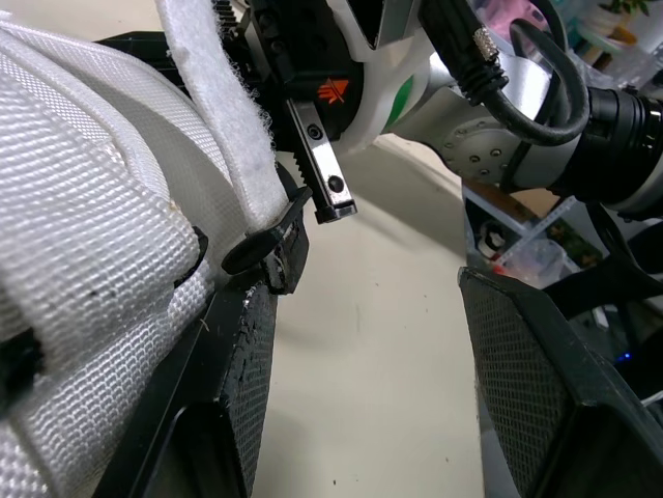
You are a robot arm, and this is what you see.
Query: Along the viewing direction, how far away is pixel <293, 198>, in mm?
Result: 110 millimetres
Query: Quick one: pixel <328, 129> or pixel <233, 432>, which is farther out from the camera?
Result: pixel <328, 129>
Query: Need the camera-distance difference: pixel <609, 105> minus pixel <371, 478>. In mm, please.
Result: 65 millimetres
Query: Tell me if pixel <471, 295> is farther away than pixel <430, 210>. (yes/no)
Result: no
